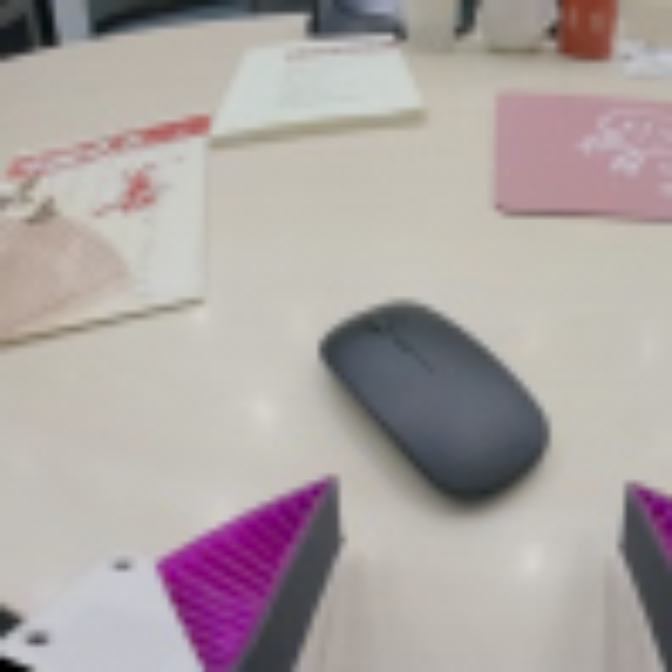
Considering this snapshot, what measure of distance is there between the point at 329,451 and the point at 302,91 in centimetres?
39.3

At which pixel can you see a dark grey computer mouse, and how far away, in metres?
[431, 397], 0.231 metres

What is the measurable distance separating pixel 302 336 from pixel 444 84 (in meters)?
0.353

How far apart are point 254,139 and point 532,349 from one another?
310 mm

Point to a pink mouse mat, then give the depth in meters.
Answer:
(661, 159), 0.382 meters

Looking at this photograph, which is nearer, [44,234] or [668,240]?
[668,240]

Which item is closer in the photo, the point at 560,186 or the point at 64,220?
the point at 560,186

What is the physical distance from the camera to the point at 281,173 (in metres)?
0.429

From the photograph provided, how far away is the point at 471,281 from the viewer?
311 millimetres

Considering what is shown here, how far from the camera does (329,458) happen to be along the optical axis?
0.243 meters

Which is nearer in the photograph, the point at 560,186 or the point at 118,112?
the point at 560,186

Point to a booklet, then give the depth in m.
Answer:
(71, 247), 0.382 m

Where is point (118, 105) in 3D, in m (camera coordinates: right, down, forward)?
(-0.259, -0.246, 0.606)

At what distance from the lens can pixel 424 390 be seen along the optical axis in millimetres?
234

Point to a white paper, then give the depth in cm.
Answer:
(315, 91), 51.8 cm

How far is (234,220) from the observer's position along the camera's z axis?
0.386 meters

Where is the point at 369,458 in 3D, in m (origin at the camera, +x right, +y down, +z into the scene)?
(0.012, 0.050, 0.239)

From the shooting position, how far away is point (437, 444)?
0.218 metres

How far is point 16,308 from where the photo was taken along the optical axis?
338 mm

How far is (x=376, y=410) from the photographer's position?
237 millimetres

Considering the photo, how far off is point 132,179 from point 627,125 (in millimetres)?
411
